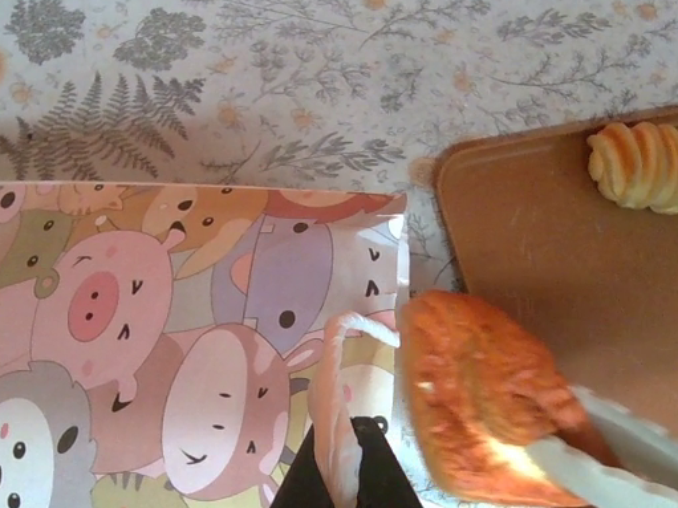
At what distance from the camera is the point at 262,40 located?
0.421m

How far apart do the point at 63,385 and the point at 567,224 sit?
356 mm

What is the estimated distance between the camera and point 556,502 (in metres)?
0.247

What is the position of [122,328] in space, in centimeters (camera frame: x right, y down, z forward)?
(-7.4, 2.6, 17.6)

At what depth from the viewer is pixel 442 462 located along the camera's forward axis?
0.812ft

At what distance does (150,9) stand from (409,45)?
0.701 ft

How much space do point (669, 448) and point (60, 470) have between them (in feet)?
0.782

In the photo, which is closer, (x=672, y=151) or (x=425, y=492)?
(x=425, y=492)

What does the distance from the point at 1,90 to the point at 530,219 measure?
41.1 cm

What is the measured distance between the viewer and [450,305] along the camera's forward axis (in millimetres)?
277

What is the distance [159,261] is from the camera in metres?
0.186

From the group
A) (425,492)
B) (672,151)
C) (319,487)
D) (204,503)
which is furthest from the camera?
(672,151)

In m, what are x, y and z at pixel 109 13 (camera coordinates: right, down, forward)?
(-0.184, -0.193, 0.414)

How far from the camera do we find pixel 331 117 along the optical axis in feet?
1.336

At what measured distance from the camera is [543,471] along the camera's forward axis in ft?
0.793

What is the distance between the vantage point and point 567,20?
18.09 inches

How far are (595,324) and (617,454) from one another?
0.158 m

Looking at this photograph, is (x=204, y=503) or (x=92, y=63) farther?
(x=92, y=63)

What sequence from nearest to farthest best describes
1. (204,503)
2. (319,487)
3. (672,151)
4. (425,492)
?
(319,487) < (204,503) < (425,492) < (672,151)

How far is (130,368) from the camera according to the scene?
0.553 feet

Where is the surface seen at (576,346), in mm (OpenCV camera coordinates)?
(170, 66, 368)

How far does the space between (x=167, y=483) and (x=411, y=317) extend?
0.163m

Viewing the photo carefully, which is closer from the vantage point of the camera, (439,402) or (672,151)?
(439,402)
